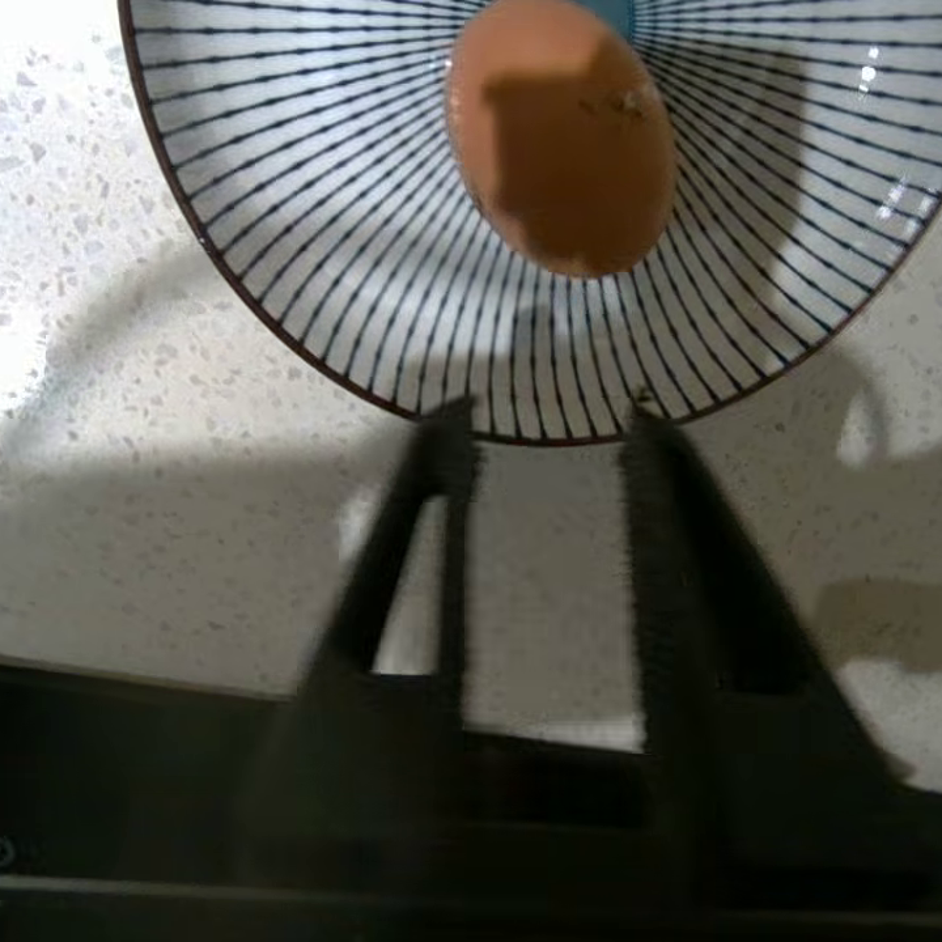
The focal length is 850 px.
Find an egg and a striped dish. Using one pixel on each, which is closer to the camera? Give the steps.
Egg: at (560, 156), depth ≈ 15.9 cm
Striped dish: at (255, 263), depth ≈ 18.3 cm
Depths: 15.9 < 18.3
Closer to the camera: egg
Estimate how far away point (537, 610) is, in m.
0.26
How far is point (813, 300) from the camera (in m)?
0.21
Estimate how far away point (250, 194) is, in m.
0.18
